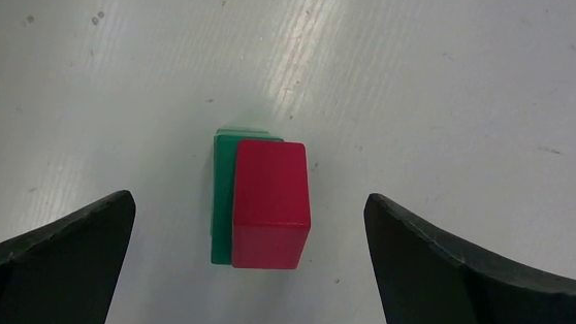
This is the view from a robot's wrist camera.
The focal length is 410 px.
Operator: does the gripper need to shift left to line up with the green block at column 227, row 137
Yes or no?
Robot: yes
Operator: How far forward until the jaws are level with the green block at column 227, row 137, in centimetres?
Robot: around 3.9 centimetres
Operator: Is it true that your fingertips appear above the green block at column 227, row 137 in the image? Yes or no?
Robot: no
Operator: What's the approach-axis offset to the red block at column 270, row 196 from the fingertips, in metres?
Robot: around 0.007 metres
